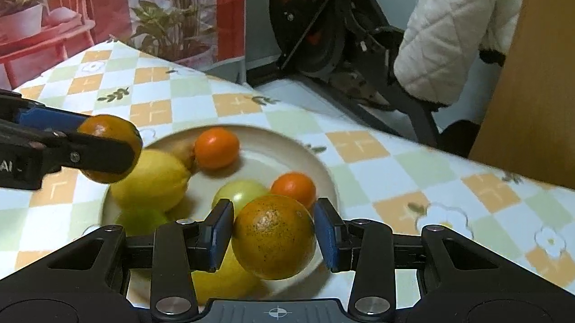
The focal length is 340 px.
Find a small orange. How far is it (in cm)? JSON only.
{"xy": [217, 145], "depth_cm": 30.5}
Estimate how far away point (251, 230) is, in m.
0.136
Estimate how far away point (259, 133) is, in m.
0.333
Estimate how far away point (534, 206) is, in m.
0.274
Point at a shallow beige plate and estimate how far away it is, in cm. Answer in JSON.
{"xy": [267, 155], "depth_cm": 32.6}
